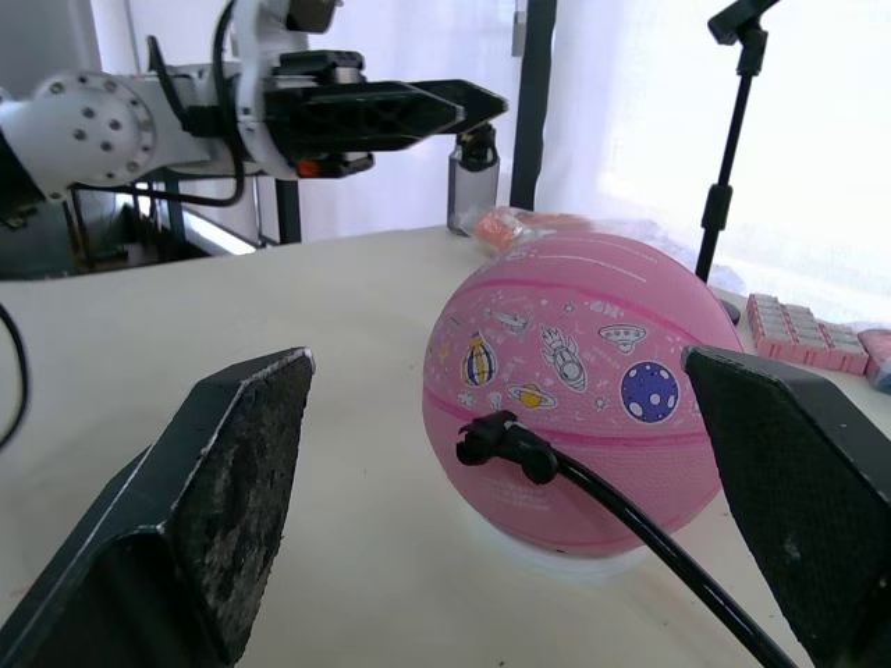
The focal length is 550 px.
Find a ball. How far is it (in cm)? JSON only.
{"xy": [578, 391], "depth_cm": 23.3}
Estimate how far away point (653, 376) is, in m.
0.231
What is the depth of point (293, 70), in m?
0.279
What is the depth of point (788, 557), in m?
0.071
